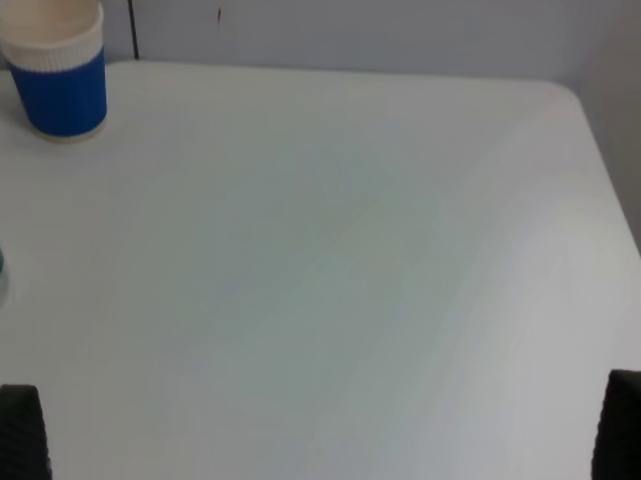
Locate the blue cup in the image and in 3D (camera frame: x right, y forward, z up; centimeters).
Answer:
[52,62], at (-18.0, 50.4, 11.9)

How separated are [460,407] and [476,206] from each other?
17.9cm

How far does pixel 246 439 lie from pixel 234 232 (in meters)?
0.16

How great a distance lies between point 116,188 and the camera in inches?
20.83

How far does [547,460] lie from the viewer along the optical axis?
1.318 feet

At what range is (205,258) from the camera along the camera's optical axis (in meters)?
0.49

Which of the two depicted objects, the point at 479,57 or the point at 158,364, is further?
the point at 479,57

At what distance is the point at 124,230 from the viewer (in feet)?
1.64

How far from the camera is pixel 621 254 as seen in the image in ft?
1.73

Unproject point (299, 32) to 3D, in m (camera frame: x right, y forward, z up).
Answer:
(-0.018, 0.626, 0.172)

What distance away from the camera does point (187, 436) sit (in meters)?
0.39

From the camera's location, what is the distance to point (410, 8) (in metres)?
0.61

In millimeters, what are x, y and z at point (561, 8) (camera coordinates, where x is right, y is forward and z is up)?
(191, 608, 184)

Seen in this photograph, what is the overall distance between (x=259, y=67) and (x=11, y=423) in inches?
22.96

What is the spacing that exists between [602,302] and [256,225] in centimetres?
23.5

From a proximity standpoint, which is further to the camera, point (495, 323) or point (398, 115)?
point (398, 115)

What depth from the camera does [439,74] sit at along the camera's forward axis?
655mm

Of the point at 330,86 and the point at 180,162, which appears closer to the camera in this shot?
the point at 180,162
